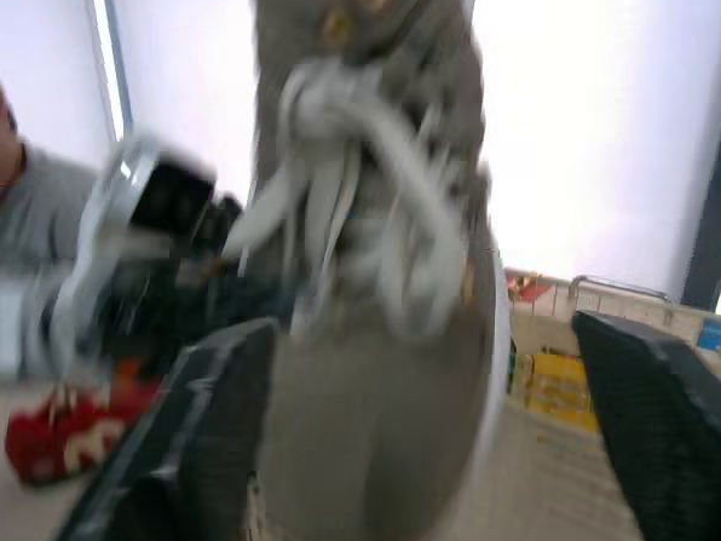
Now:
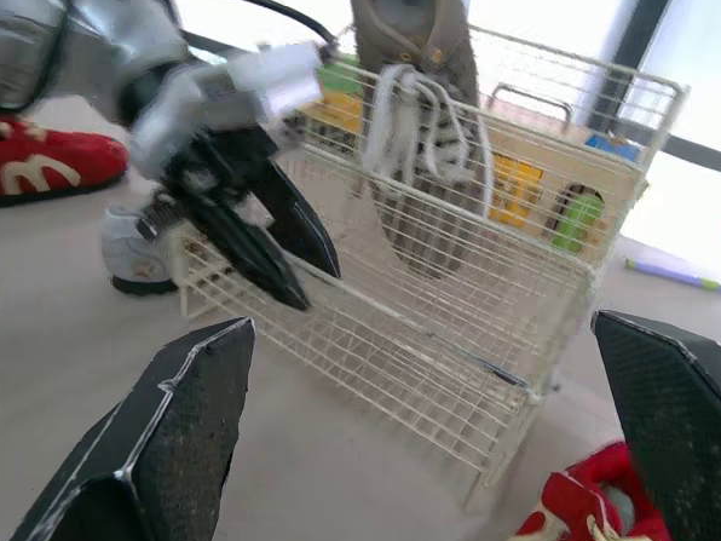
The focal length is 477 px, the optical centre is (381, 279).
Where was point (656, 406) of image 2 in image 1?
on the gripper
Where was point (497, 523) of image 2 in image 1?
out of view
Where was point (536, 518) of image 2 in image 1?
out of view
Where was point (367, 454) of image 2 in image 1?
out of view
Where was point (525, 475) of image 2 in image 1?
out of view
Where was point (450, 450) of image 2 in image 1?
out of view
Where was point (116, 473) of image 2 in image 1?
on the gripper
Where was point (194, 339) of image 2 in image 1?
on the gripper
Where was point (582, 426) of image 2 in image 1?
out of view
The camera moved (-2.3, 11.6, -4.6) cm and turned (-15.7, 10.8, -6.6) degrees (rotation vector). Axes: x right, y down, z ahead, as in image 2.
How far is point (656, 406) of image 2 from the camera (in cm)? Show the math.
In image 1: it moves with the camera, so can't triangulate
Depth: about 7.8 cm
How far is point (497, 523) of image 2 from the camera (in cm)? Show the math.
In image 1: out of view, so can't triangulate
Depth: about 27.6 cm
